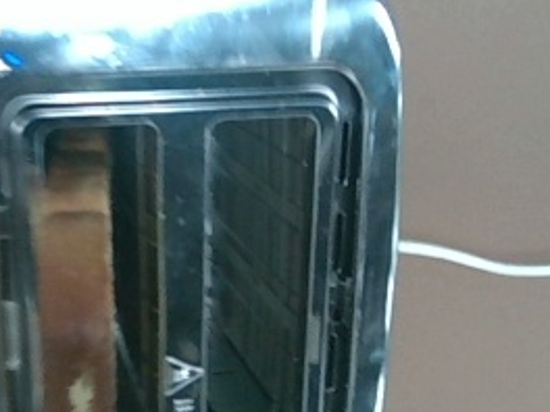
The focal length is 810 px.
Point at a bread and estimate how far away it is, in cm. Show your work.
Location: (73, 329)
Endpoints: (38, 340), (115, 337)
Apparent span = √((115 - 38)² + (340 - 337)²) = 77 px
Physical span ≈ 2.2 cm
Distance = focal length × physical span / apparent span = 810 × 2.2 / 77 = 23.1 cm
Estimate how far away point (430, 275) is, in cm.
50.1
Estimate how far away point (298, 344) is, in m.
0.295
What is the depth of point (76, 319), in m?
0.223
